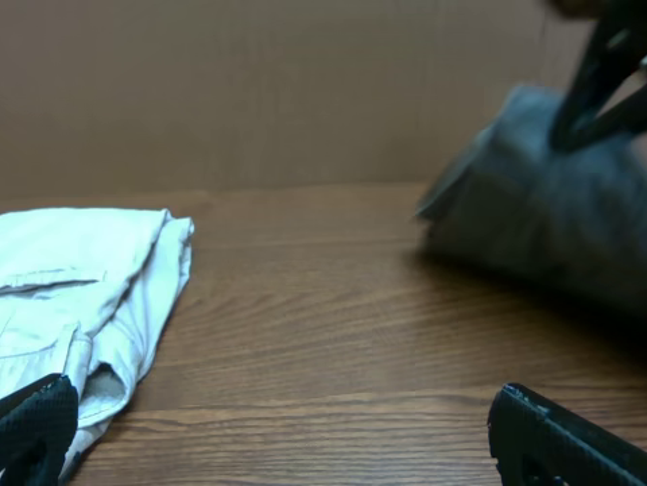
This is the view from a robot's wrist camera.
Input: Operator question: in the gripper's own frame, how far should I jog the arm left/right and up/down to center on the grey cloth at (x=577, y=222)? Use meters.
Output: 0.204 right, 0.048 down
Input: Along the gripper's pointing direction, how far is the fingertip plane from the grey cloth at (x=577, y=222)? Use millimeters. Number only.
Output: 212
